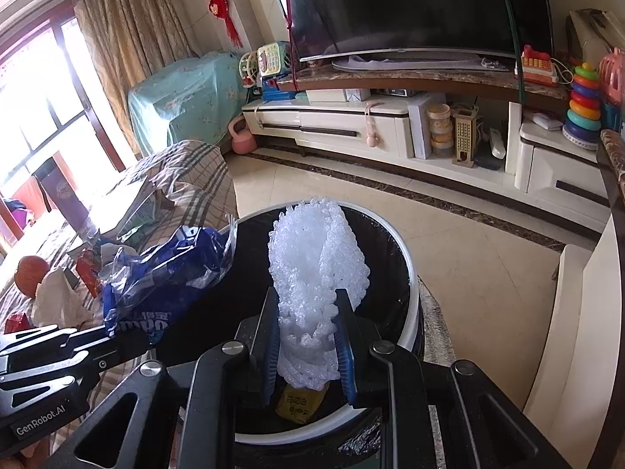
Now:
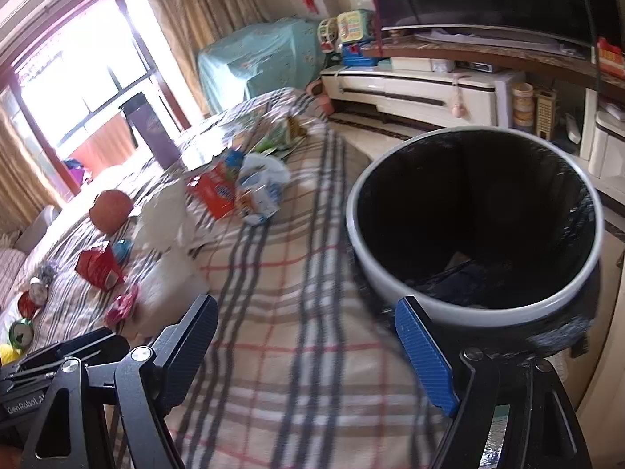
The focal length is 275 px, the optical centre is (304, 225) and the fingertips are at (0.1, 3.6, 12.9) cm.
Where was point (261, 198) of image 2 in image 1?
[106, 292]
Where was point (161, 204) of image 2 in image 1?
[48, 289]
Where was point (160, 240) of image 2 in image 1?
[50, 320]
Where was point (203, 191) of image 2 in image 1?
[83, 272]
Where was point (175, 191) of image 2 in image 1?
[57, 277]
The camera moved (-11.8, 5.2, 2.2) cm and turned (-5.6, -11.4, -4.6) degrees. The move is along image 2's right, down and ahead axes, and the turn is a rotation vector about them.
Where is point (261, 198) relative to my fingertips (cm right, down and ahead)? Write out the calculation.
Same point in image 1: (106, 292)
Lens distortion: too large to triangulate
Depth ~ 24.5 cm
Right of the camera = (x - centre x) * depth / focal length = (261 - 304) * 24.5 / 275 = -3.8 cm
Down from the camera = (y - centre y) * depth / focal length = (198 - 225) * 24.5 / 275 = -2.4 cm
Offset = (right, down, depth) - fingertips = (-3.8, -2.4, 24.5) - (0.1, 3.6, 12.9) = (-3.9, -6.0, 11.6) cm
Would the fingertips close on that exact spot? no
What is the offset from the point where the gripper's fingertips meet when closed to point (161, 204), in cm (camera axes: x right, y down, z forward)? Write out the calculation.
Same point in image 1: (48, 289)
Lens distortion: too large to triangulate
Depth ~ 25.4 cm
Right of the camera ~ -14.7 cm
Down from the camera ~ -2.2 cm
Offset = (right, down, depth) - fingertips = (-14.7, -2.2, 25.4) - (0.1, 3.6, 12.9) = (-14.8, -5.8, 12.5) cm
Would the fingertips close on that exact spot? no
